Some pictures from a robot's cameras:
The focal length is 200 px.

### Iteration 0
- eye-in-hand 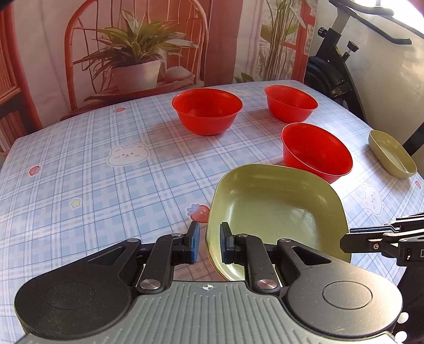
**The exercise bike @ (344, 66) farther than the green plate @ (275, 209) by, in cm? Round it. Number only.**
42


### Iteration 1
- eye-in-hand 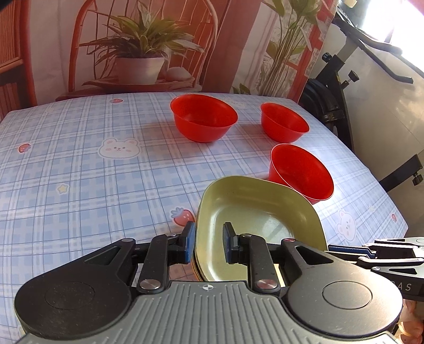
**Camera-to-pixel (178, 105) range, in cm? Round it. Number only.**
34

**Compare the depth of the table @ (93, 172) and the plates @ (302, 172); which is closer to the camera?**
table

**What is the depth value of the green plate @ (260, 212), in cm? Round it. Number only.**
22

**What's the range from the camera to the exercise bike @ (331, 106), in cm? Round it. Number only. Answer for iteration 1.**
77

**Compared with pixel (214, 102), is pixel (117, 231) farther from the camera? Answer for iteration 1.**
No

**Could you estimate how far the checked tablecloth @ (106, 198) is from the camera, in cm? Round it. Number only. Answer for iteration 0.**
23

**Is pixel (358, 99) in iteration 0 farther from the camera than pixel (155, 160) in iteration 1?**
Yes

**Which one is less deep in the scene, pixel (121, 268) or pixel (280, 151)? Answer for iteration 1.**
pixel (121, 268)

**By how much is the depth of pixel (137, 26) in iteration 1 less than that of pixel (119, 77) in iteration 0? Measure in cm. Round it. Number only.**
9

